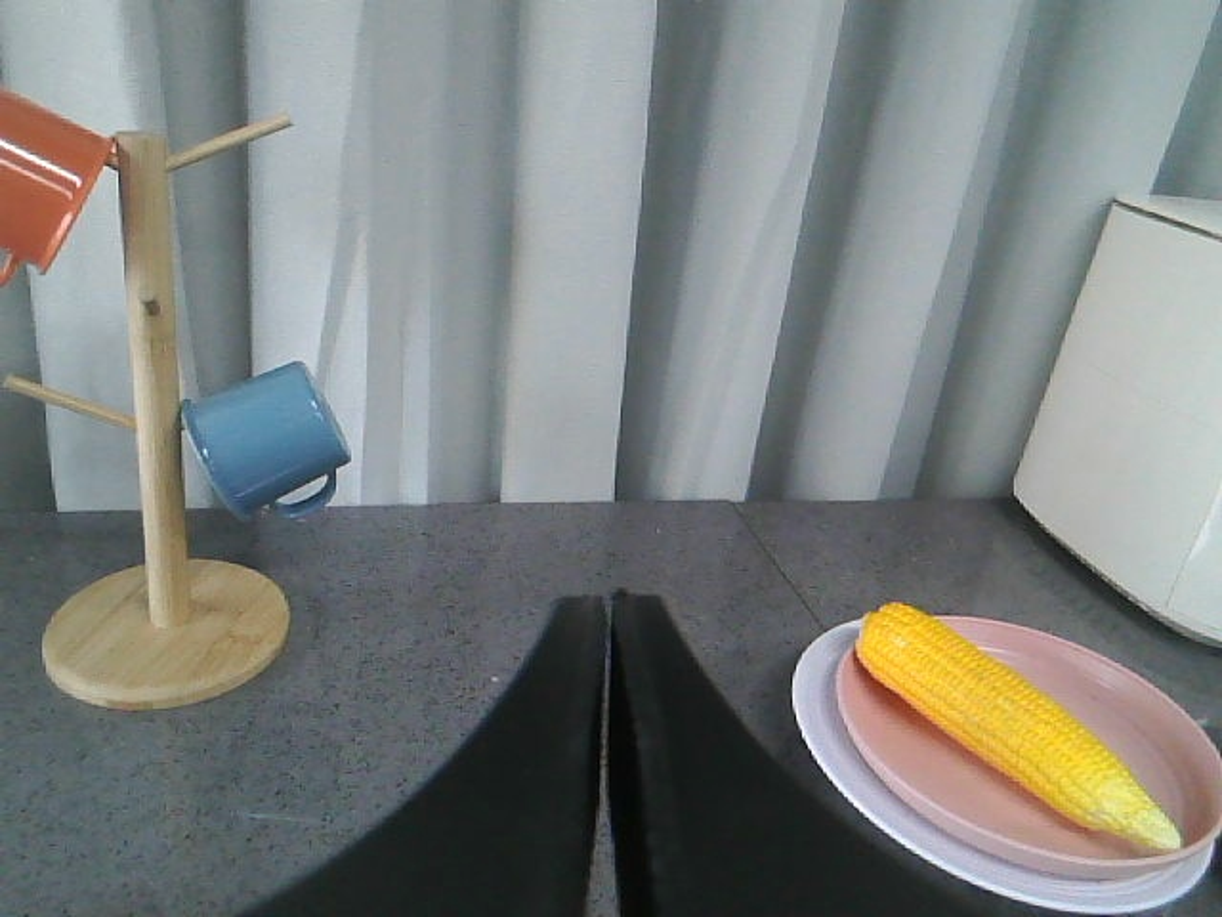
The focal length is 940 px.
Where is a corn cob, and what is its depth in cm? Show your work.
Pixel: (1001, 721)
Edge pixels: (994, 767), (1048, 695)
Apparent span = sqrt((1048 - 994)**2 + (767 - 695)**2) = 90 px
Actual span ~ 4.9 cm
Distance = focal length * actual span / apparent span = 940 * 4.9 / 90 = 51.2 cm
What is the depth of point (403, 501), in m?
0.735
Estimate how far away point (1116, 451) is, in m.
0.755
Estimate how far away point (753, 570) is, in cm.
71.4
